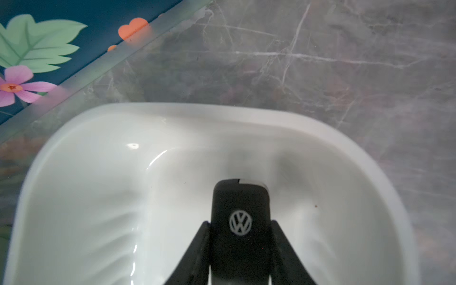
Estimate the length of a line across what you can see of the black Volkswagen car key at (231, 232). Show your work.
True span: about 2.9 cm
Edge pixels: (210, 232), (270, 232)
Apparent span = 270 - 210 = 60 px
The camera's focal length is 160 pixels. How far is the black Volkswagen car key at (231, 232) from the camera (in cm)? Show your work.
Distance = focal length * true span / apparent span = 160 * 2.9 / 60 = 7.7 cm
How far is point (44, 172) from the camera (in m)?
0.08
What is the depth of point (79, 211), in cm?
9.5
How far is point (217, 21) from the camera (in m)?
0.14
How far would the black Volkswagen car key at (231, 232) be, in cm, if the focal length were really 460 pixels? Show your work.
Distance = focal length * true span / apparent span = 460 * 2.9 / 60 = 22.2 cm
